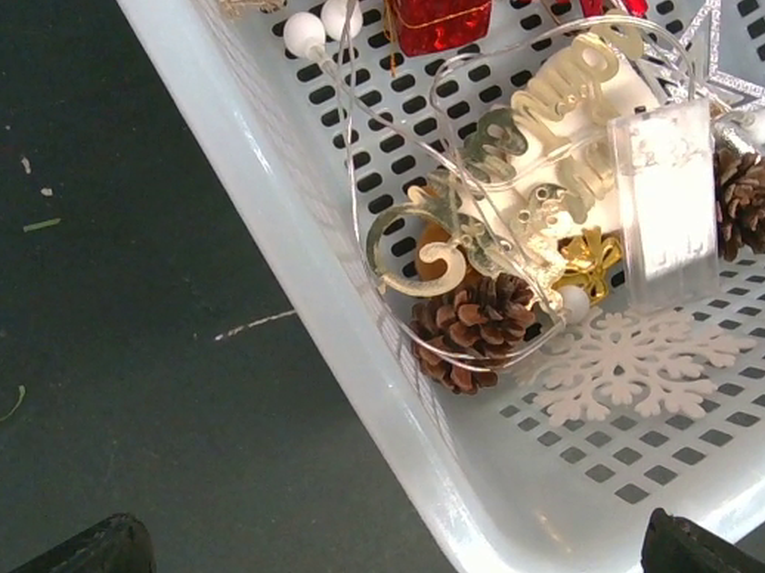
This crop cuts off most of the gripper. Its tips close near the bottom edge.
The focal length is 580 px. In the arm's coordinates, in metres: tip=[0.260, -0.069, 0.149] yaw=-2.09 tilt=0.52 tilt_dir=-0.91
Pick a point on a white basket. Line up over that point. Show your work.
White basket: at (535, 508)
Where the gripper would land: (329, 440)
Offset right in the picture ≈ 0.051 m
Offset up in the picture ≈ -0.010 m
Picture right, in the arm's axes = (cos(yaw), sin(yaw)) = (cos(-2.09), sin(-2.09)) = (-0.496, -0.868)
Picture up, in the arm's axes = (-sin(yaw), cos(yaw)) = (0.868, -0.496)
Move = offset right × picture right + offset up × picture up = 0.051 × (-0.496, -0.868) + (-0.010) × (0.868, -0.496) = (-0.034, -0.039) m
Goal = tip + move = (0.260, -0.069) + (-0.034, -0.039) = (0.226, -0.108) m
Distance to move = √((-0.034)² + (-0.039)²) = 0.052 m
Lined up before the move (within 0.02 m)? 0.052 ≥ 0.02, so no
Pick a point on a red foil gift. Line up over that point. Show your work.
Red foil gift: at (433, 18)
Where the gripper would land: (329, 440)
Offset right in the picture ≈ 0.033 m
Offset up in the picture ≈ 0.152 m
Picture right, in the arm's axes = (cos(yaw), sin(yaw)) = (cos(-2.09), sin(-2.09)) = (-0.496, -0.868)
Picture up, in the arm's axes = (-sin(yaw), cos(yaw)) = (0.868, -0.496)
Move = offset right × picture right + offset up × picture up = 0.033 × (-0.496, -0.868) + 0.152 × (0.868, -0.496) = (0.116, -0.104) m
Goal = tip + move = (0.260, -0.069) + (0.116, -0.104) = (0.376, -0.173) m
Distance to move = √(0.116² + (-0.104)²) = 0.156 m
Lined up before the move (within 0.02 m)? 0.156 ≥ 0.02, so no
